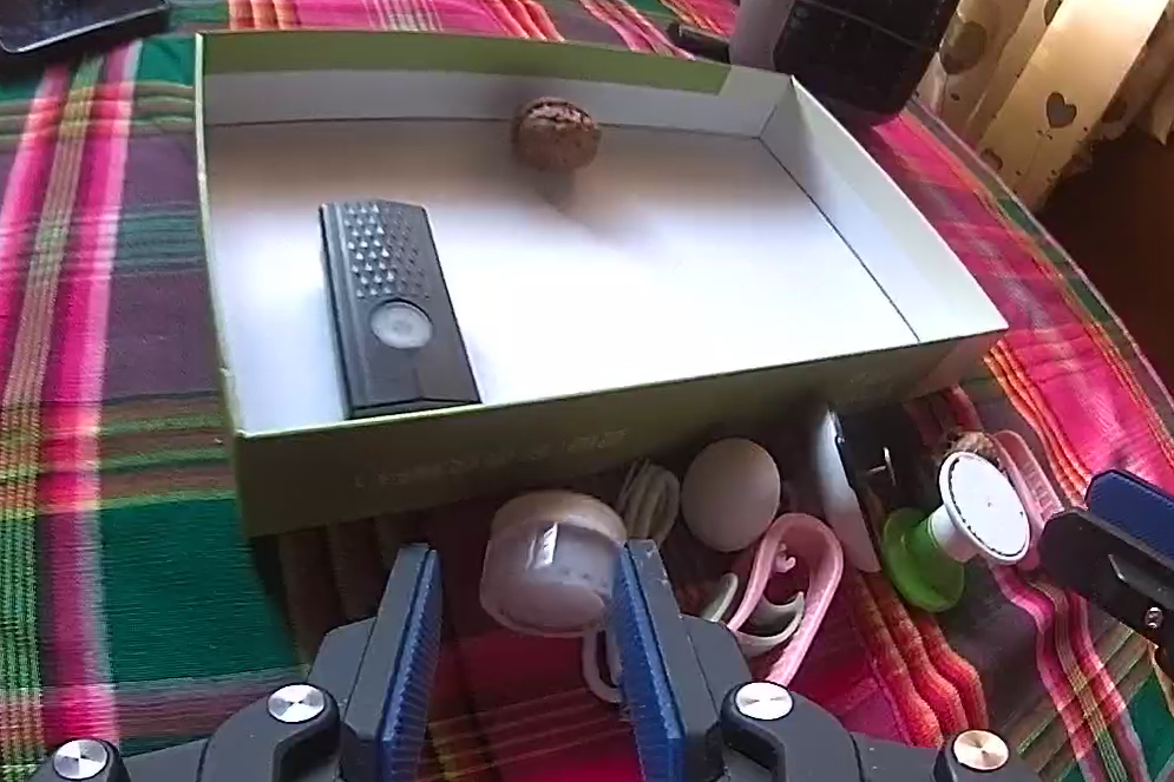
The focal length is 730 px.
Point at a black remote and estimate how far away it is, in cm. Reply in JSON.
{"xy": [397, 330], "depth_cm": 14.7}
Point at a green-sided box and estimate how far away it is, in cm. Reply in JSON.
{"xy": [732, 267], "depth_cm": 23.9}
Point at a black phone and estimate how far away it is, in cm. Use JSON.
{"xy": [37, 0], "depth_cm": 22.4}
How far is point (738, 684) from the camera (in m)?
0.081
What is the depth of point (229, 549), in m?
0.133
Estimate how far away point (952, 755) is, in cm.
6.3
